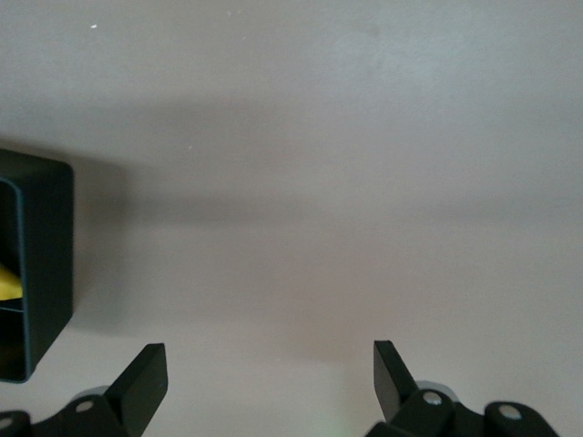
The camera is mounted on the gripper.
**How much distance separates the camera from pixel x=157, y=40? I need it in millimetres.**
357 millimetres

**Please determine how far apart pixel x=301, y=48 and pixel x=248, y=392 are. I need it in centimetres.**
46.4 centimetres

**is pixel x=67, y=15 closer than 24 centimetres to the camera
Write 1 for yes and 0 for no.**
0

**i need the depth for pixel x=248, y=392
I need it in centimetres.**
51.6 centimetres

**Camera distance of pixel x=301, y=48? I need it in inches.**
14.2 inches

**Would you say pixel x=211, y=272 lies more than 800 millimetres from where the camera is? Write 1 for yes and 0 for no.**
0

